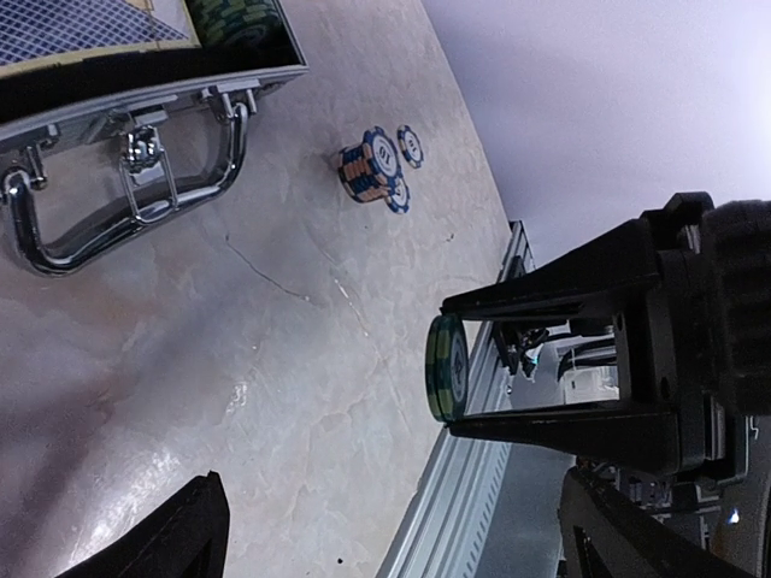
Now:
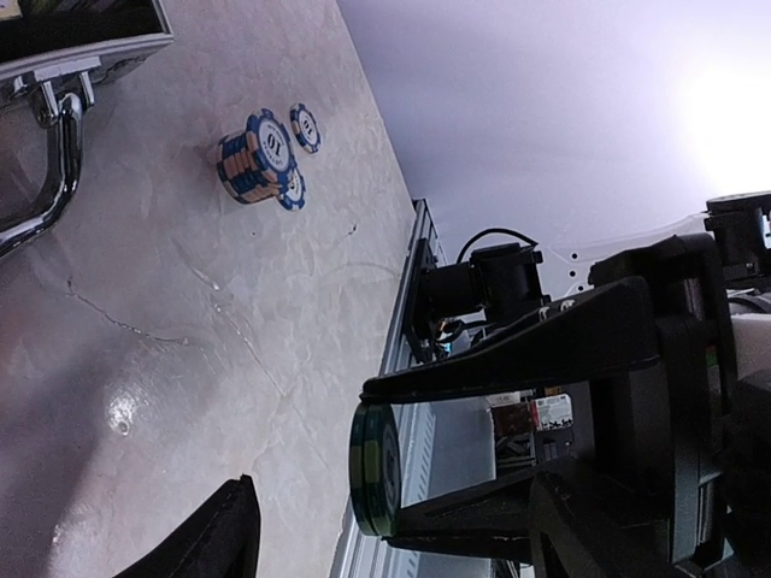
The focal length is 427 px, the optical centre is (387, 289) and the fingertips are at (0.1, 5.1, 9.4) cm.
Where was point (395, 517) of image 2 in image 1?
[458, 409]
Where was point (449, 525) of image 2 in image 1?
[500, 416]
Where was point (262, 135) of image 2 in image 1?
[375, 147]
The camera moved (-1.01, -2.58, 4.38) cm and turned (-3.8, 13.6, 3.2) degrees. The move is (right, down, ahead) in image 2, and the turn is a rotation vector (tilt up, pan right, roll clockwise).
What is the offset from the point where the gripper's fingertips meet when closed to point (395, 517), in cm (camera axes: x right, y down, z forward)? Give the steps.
Match in image 1: (458, 409)
Lens distortion: too large to triangulate
Depth by eye ≈ 10.5 cm
Right of the camera ≈ 0.2 cm
Down from the camera ≈ 6.2 cm
From the fingertips = (right, down, depth) - fingertips = (0.2, 6.2, 10.5) - (0.1, 5.1, 9.4) = (0.1, 1.1, 1.1) cm
Between the fingers? maybe
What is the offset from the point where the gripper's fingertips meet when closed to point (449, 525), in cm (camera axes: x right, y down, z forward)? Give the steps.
Match in image 1: (500, 416)
Lens distortion: too large to triangulate
Depth by eye ≈ 10.5 cm
Right of the camera ≈ 1.7 cm
Down from the camera ≈ 6.6 cm
From the fingertips = (right, down, depth) - fingertips = (1.7, 6.6, 10.5) - (0.1, 5.1, 9.4) = (1.6, 1.5, 1.1) cm
Between the fingers? no
